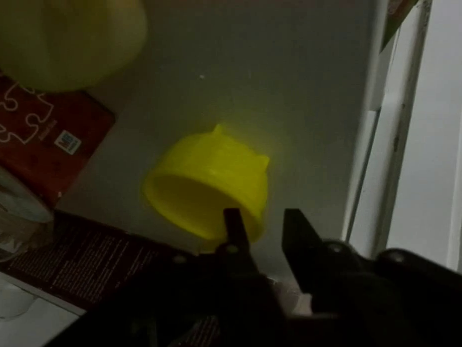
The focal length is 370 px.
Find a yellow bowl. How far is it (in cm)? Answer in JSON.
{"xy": [207, 176], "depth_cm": 14.3}
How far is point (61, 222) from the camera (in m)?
0.375
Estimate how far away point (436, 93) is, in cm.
42.4
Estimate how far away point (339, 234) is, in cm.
19.8
